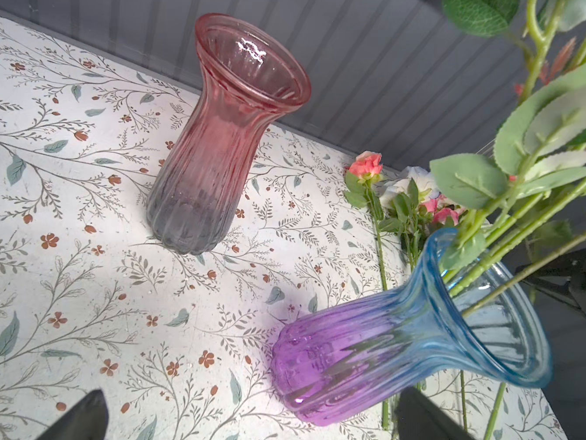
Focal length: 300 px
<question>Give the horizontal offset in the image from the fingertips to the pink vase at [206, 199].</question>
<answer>left by 4.2 cm</answer>
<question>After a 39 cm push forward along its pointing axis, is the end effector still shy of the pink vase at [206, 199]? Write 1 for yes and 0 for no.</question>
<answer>0</answer>
